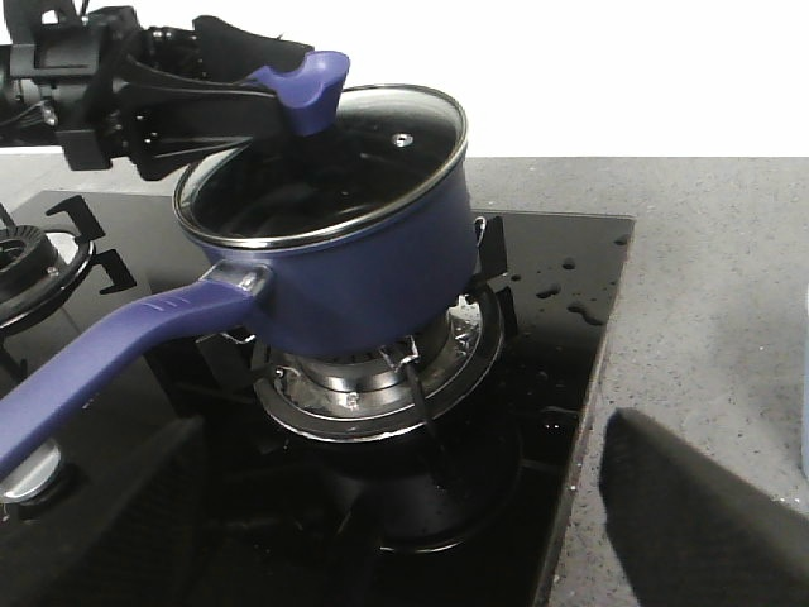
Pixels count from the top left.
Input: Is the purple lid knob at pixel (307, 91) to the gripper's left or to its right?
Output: left
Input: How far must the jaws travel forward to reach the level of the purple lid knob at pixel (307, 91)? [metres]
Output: around 0.227 m
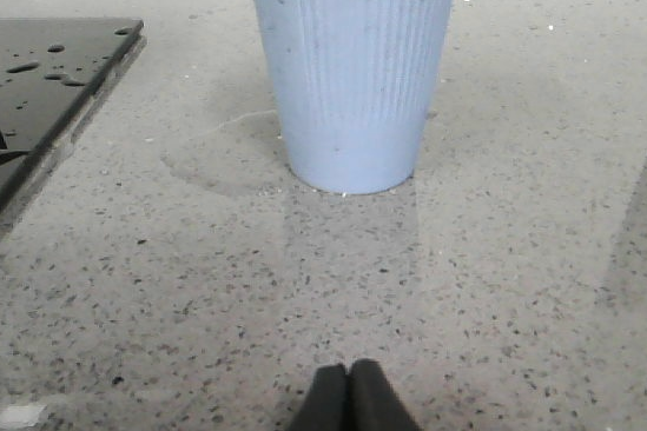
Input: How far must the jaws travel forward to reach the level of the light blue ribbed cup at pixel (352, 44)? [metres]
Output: around 0.105 m
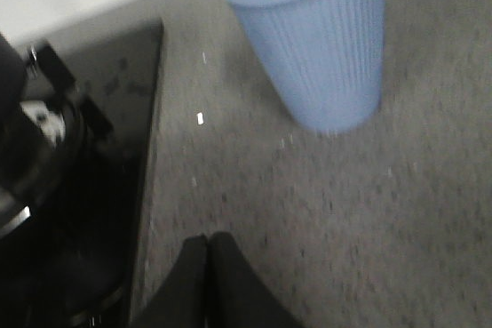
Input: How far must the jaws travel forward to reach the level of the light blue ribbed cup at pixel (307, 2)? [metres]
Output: around 0.105 m
